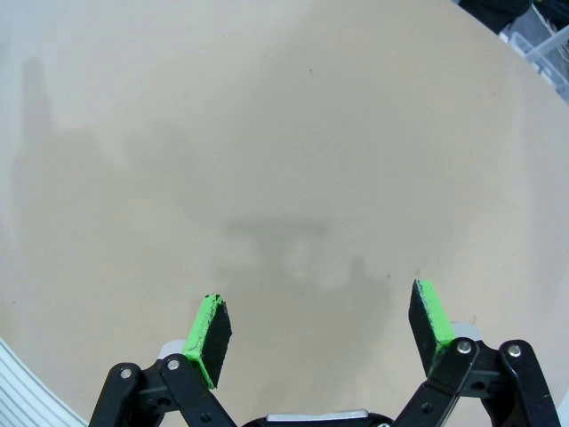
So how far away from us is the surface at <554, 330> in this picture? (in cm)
26.9 cm

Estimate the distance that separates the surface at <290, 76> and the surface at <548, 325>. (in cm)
39.1 cm

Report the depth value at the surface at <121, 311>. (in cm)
24.0 cm

